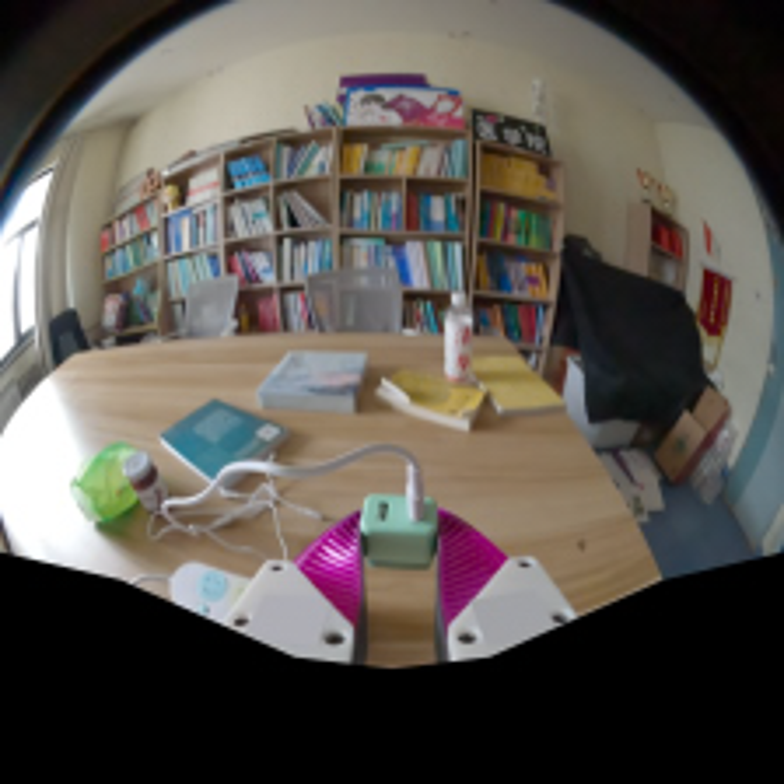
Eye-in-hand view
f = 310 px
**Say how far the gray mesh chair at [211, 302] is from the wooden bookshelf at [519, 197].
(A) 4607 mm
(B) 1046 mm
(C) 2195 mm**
(C)

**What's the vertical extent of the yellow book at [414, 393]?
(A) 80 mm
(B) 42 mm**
(B)

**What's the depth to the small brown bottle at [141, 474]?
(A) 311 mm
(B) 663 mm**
(A)

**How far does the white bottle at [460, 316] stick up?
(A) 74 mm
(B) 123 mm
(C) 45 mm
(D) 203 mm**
(D)

